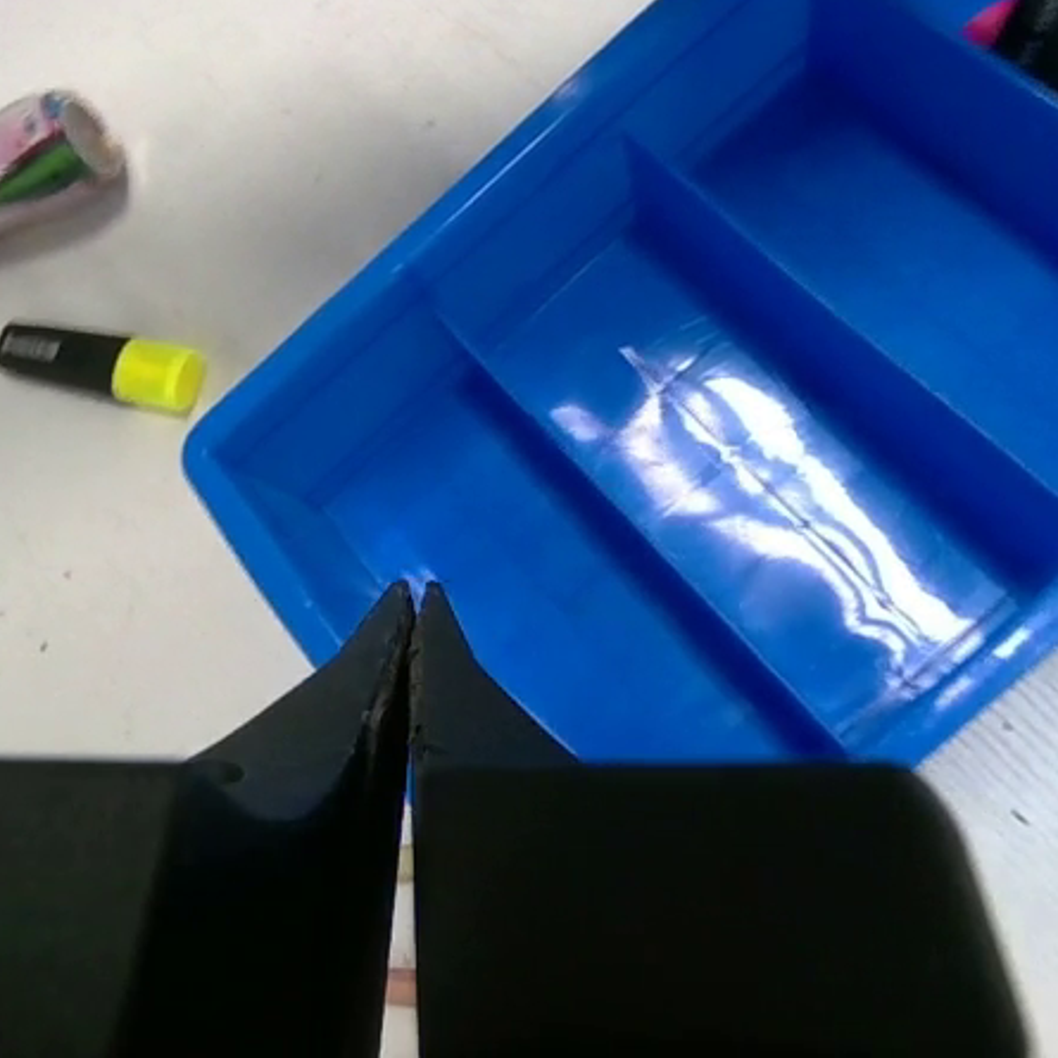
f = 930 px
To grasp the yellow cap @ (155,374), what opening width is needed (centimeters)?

3.6 centimeters.

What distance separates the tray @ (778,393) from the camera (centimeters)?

31.8 centimeters.

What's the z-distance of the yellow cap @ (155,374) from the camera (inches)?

15.0 inches.

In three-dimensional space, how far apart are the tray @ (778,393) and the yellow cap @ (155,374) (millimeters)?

242 millimeters.

